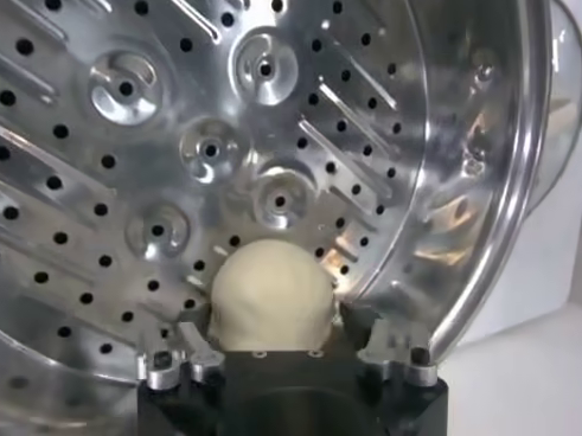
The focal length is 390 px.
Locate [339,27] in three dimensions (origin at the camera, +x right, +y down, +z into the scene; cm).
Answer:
(2.6, -10.4, 21.8)

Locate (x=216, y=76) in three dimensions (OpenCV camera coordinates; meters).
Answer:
(-0.038, -0.072, 0.196)

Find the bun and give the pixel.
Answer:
(272, 296)

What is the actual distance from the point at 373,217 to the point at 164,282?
0.457ft

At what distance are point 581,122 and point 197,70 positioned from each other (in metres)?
0.543

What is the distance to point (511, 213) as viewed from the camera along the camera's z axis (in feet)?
0.694

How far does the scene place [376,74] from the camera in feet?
0.774

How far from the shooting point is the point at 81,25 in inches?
6.51

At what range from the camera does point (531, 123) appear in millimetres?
198

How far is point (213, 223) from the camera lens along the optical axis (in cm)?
21.7

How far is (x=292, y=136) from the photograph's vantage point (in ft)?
0.734

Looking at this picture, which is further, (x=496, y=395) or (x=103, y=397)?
(x=496, y=395)

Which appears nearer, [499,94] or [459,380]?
[499,94]

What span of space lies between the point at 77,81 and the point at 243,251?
12.5 cm

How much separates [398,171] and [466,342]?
40.6 cm

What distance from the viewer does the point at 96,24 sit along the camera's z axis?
0.550 feet

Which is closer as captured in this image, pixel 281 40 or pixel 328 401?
pixel 328 401

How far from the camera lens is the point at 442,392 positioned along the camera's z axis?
5.74 inches
